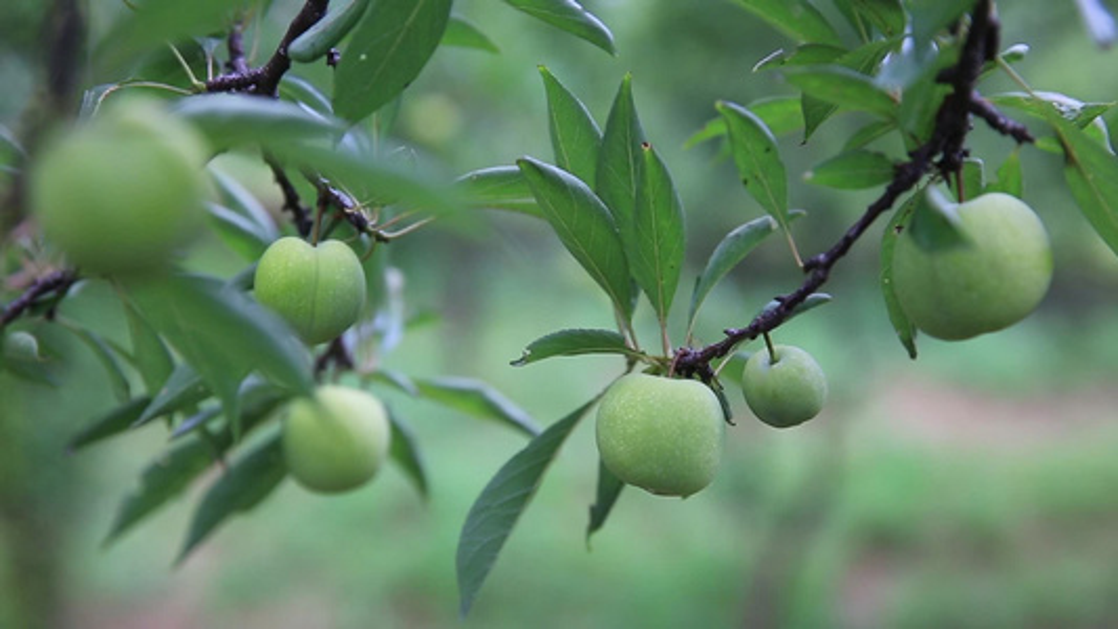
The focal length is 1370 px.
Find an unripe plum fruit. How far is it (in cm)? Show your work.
Position in the image: (122, 189)
Edge pixels: (49, 240), (198, 135)
Apparent span = sqrt((198 - 49)**2 + (240 - 135)**2) = 182 px
Physical span ~ 3.7 cm
Distance from the camera = focal length * physical span / apparent span = 1370 * 3.7 / 182 = 27.9 cm
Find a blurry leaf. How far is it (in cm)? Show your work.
Position in the image: (621, 166)
Edge pixels: (624, 78), (626, 317)
Apparent span = sqrt((626 - 624)**2 + (317 - 78)**2) = 239 px
Physical span ~ 7.4 cm
Distance from the camera = focal length * physical span / apparent span = 1370 * 7.4 / 239 = 42.4 cm
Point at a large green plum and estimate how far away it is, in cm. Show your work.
Position in the image: (661, 432)
Edge pixels: (603, 401), (718, 464)
Apparent span = sqrt((718 - 603)**2 + (464 - 401)**2) = 131 px
Physical span ~ 3.9 cm
Distance from the camera = focal length * physical span / apparent span = 1370 * 3.9 / 131 = 40.8 cm
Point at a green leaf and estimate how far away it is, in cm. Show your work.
Position in the image: (504, 508)
Edge pixels: (460, 611), (586, 405)
Apparent span = sqrt((586 - 460)**2 + (611 - 405)**2) = 241 px
Physical span ~ 8.1 cm
Distance from the camera = focal length * physical span / apparent span = 1370 * 8.1 / 241 = 46.0 cm
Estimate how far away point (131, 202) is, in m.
0.278
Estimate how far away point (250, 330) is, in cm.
31.6
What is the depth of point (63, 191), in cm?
27.6
